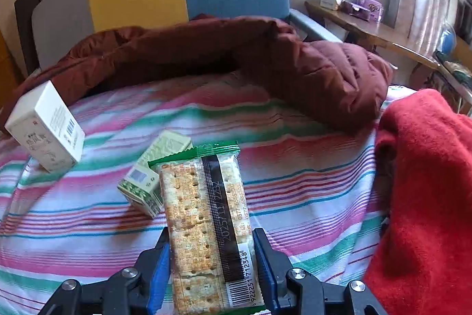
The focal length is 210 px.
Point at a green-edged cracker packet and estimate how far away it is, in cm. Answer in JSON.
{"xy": [216, 290], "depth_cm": 9.0}
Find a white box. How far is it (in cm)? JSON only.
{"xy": [42, 123], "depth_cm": 17.2}
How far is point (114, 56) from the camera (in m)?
0.279
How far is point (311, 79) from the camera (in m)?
0.189
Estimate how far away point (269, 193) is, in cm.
18.3
